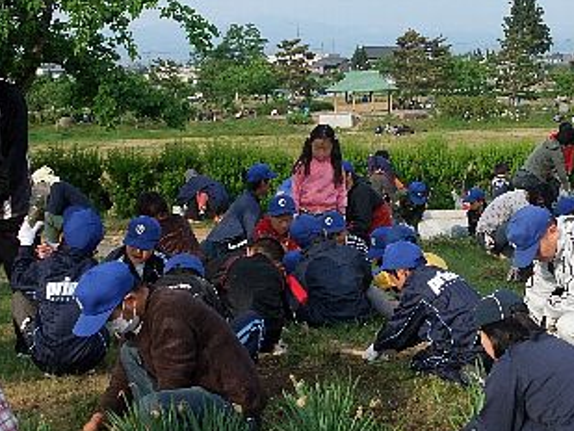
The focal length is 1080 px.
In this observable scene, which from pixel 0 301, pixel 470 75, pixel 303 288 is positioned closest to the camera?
pixel 303 288

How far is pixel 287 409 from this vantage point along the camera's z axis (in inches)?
184

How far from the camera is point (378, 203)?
921cm

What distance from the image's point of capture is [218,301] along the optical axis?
6.11 meters

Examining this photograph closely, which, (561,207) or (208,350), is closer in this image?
(208,350)

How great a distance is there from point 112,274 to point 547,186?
750 cm

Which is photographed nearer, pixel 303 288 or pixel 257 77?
pixel 303 288

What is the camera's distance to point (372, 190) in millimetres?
9271

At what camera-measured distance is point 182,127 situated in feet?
59.4

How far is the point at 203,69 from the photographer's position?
5583cm

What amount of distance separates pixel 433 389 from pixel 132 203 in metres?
11.4

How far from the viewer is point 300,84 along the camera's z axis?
60.6m

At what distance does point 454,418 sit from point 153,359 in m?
1.44

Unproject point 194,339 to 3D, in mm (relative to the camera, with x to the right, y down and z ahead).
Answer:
(-375, 502, 4426)

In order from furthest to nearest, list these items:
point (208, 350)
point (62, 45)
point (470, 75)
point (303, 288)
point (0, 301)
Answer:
point (470, 75) → point (62, 45) → point (0, 301) → point (303, 288) → point (208, 350)

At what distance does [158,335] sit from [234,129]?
3977cm

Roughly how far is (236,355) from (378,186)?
788cm

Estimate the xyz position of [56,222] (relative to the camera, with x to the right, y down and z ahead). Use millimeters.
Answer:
(-1689, 51, 8165)

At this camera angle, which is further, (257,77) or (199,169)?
(257,77)

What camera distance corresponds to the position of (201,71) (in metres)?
55.9

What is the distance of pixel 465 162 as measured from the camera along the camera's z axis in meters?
17.5

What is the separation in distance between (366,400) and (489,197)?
9.68 meters

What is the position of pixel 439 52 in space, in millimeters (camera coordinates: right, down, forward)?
(8002, -8548, 56550)
